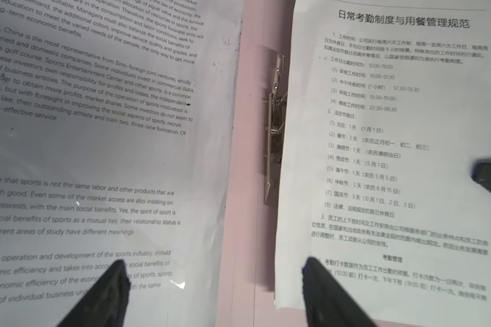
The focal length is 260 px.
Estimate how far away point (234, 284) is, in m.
0.205
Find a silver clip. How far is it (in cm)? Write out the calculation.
Location: (276, 98)
Edge pixels: (270, 204), (280, 54)
Size in pixels = sqrt((280 - 270)^2 + (204 - 54)^2) = 150 px
Physical size: about 13.7 cm
Depth = focal length * physical size / size in pixels = 260 * 13.7 / 150 = 23.7 cm
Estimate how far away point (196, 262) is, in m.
0.192
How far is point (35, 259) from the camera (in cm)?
14.7
